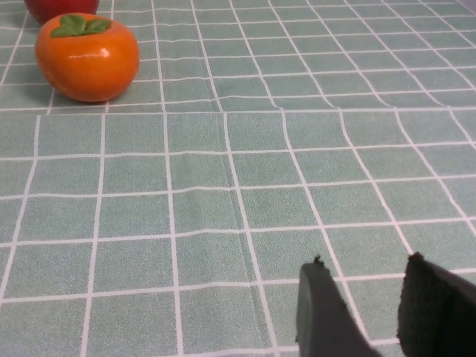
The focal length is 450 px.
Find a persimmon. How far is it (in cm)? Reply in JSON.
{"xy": [86, 57], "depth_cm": 34.6}
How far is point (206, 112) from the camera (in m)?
0.373
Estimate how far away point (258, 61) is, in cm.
44.5
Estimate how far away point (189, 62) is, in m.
0.442
